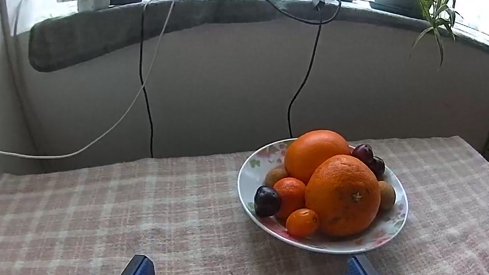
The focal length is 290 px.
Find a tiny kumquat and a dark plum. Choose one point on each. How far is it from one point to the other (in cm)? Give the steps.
Tiny kumquat: pixel (302, 223), depth ≈ 23.8 cm
Dark plum: pixel (267, 201), depth ≈ 25.1 cm
Offset in the image plane ≈ 3.3 cm
Depth offset = 25.1 - 23.8 = 1.3 cm
Total distance = sqrt(offset in the image plane^2 + depth offset^2) = sqrt(3.3^2 + 1.3^2) = 3.5 cm
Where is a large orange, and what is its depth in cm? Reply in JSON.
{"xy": [342, 195], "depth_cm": 23.6}
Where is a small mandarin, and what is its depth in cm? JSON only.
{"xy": [290, 193], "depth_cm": 26.8}
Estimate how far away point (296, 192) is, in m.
0.268
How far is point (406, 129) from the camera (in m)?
0.591
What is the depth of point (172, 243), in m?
0.270
